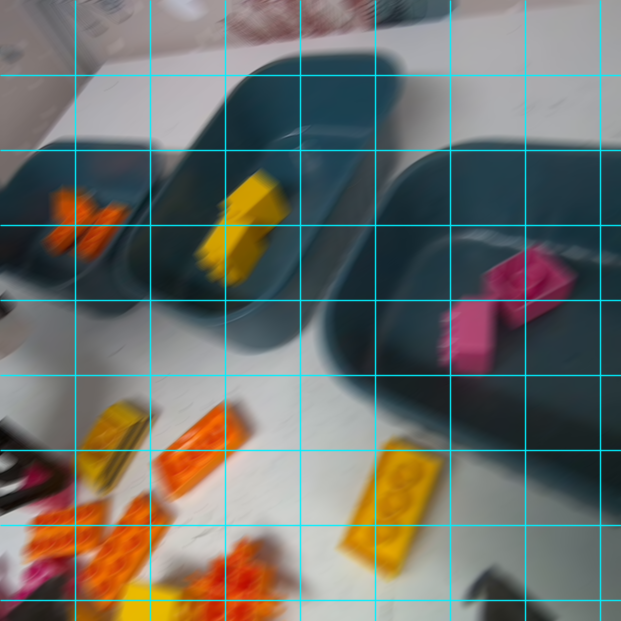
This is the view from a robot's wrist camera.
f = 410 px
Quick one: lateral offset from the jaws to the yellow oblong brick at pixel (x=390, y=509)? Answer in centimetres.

Right: 6.5 cm

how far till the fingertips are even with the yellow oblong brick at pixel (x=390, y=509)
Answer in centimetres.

10.7 cm

